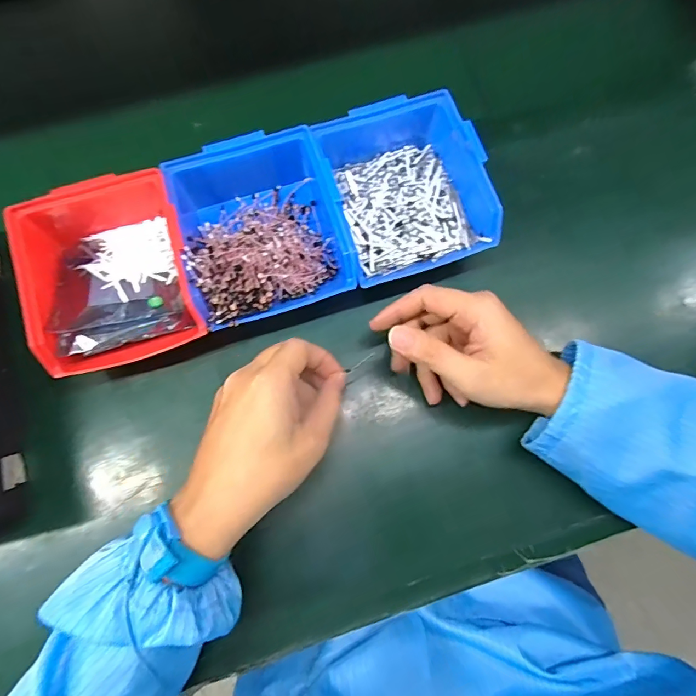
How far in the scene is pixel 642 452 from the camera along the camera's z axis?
29.5cm

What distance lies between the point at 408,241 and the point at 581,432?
0.201 metres

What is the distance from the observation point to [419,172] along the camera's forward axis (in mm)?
395

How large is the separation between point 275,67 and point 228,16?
5.72 inches

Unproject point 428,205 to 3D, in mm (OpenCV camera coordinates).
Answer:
(70, -125, 382)

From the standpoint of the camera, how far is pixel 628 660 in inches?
13.52

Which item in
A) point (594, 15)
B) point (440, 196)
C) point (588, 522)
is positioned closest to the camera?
point (588, 522)

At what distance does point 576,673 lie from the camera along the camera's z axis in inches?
13.75

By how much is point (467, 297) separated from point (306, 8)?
1.004 m

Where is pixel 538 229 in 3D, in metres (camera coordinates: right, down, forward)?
(0.328, -0.204, 0.748)

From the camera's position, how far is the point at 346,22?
953mm

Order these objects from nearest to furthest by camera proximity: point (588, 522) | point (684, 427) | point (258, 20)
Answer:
1. point (684, 427)
2. point (588, 522)
3. point (258, 20)

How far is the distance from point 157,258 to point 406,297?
208 millimetres

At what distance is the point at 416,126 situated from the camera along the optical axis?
0.404 meters

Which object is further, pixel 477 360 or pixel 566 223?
pixel 566 223

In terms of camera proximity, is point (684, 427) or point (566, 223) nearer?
point (684, 427)

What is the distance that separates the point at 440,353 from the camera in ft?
0.988

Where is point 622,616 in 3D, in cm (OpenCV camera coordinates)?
(41.6, 40.6, 65.9)

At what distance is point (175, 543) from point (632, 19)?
76.1 cm

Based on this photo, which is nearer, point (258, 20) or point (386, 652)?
point (386, 652)

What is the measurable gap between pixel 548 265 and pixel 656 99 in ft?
0.937

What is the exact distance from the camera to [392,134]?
408 millimetres

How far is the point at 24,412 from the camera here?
0.355 metres
